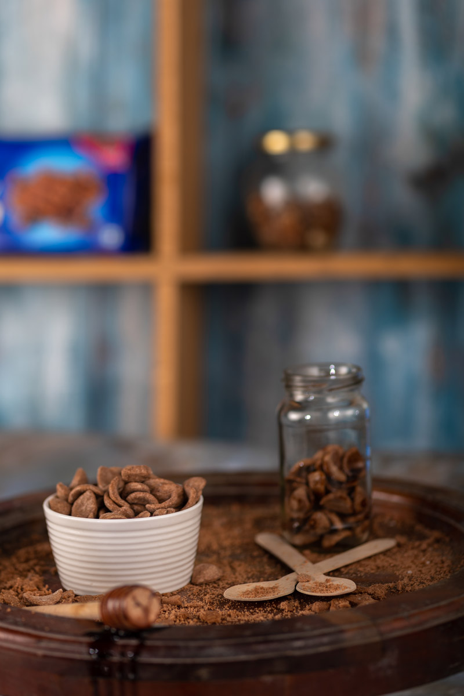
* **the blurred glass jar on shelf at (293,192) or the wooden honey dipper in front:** The wooden honey dipper.
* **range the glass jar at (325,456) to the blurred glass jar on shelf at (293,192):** 50 centimeters.
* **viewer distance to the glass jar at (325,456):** 66 centimeters.
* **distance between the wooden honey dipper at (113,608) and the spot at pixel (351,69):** 85 centimeters.
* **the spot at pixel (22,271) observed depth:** 123 centimeters.
